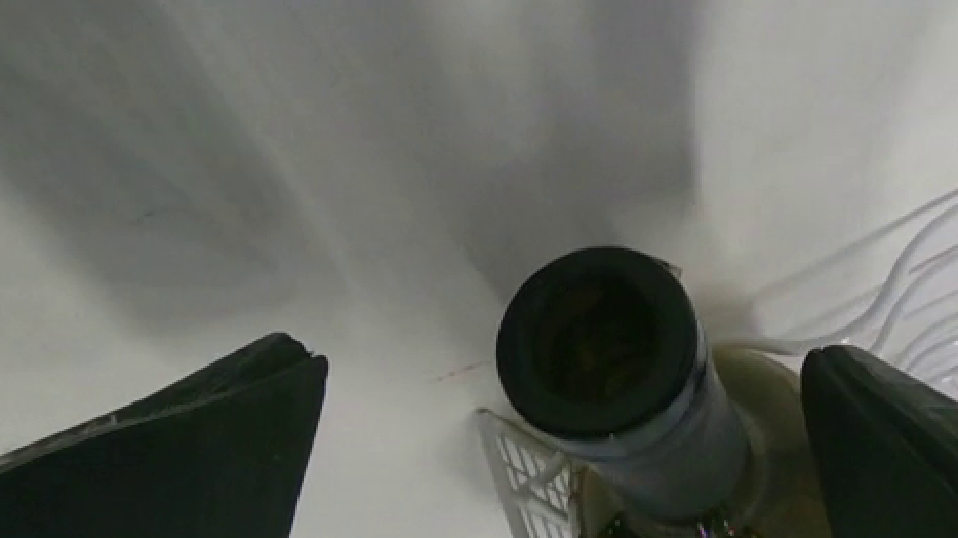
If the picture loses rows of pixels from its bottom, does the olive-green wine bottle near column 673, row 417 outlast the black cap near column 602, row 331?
No.
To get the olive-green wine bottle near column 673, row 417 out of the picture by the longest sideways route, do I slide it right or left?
Left.
